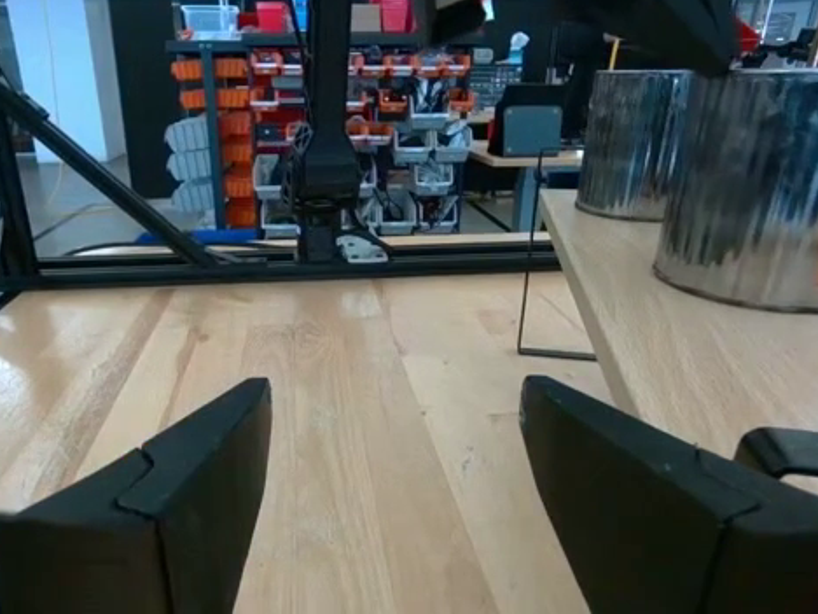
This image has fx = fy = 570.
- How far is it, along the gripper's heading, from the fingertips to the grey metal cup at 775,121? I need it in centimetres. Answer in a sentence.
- Only counting the approach direction, the grey metal cup at 775,121 is forward of the fingertip plane by 11.8 centimetres.
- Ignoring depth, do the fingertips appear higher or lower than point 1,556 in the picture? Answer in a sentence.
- The fingertips are higher in the picture.
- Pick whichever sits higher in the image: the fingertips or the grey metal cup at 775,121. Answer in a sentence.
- The grey metal cup at 775,121 is higher in the image.
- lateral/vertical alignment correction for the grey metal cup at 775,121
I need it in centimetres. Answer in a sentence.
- Aiming the tool tip at the grey metal cup at 775,121 without moving forward requires 14.8 centimetres to the right and 4.5 centimetres up.
